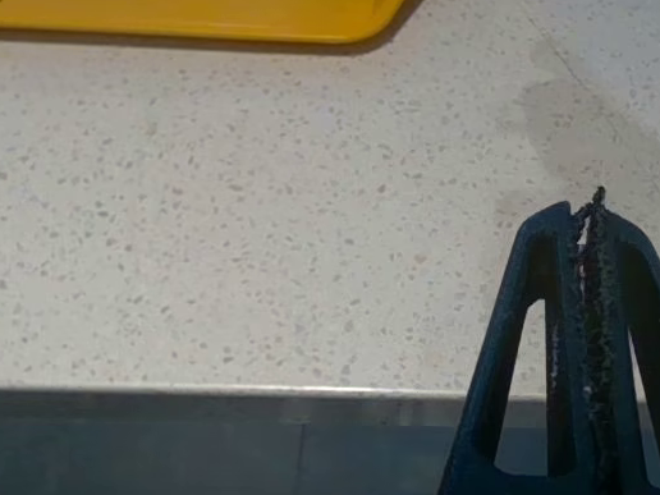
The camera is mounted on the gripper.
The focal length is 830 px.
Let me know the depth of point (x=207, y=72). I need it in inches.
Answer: roughly 16.3 in
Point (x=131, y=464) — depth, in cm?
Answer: roughly 120.9 cm
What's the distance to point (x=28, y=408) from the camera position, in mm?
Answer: roughly 362 mm
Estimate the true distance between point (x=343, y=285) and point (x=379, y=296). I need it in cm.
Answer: roughly 1.6 cm
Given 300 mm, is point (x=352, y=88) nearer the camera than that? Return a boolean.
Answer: false
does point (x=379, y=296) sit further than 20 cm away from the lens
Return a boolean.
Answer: true
